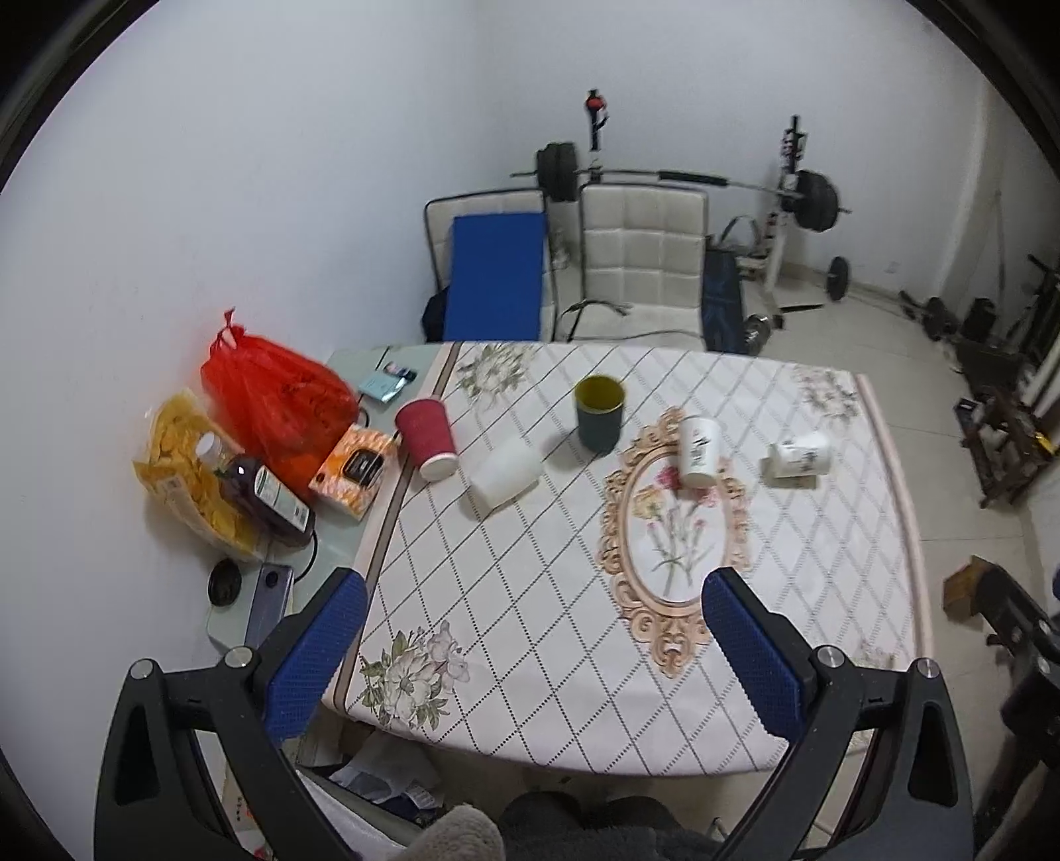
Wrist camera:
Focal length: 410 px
Prompt: Could you estimate the x, y, z coordinates of the bottle relative to the camera? I'd like them in centimeters, and the axes are x right, y down, z forward.
Response: [-37.1, 6.7, 47.5]

